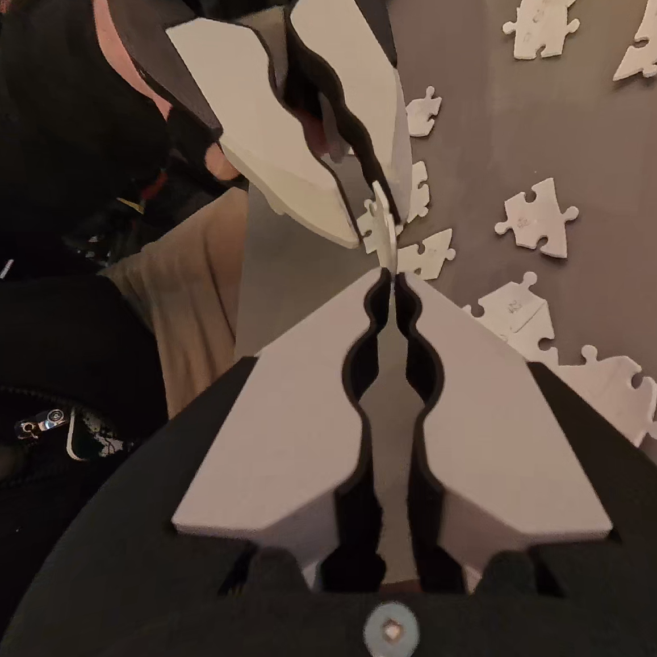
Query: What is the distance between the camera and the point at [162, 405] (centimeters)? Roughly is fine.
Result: 40 cm.
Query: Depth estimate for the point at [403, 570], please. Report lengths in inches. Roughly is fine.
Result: 8 in.
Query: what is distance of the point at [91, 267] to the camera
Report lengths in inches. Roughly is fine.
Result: 21 in.
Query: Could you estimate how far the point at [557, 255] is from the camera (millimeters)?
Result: 179 mm.
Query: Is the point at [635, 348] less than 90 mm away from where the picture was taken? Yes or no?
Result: No.
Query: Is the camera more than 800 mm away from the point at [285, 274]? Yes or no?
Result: No.
